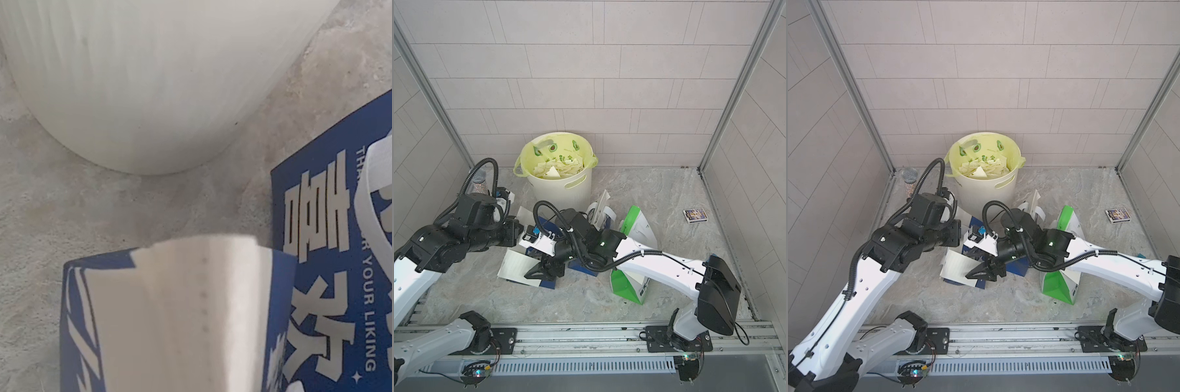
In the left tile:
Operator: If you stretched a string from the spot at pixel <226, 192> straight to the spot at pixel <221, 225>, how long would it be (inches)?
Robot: 1.1 inches.
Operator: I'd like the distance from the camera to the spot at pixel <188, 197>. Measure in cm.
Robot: 40.7 centimetres.
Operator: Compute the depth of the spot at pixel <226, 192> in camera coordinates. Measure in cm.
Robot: 41.6 centimetres.
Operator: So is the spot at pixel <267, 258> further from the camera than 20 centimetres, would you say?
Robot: Nope.
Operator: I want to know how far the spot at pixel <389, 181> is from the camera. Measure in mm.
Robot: 282 millimetres.
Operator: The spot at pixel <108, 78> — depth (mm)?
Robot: 277 millimetres.
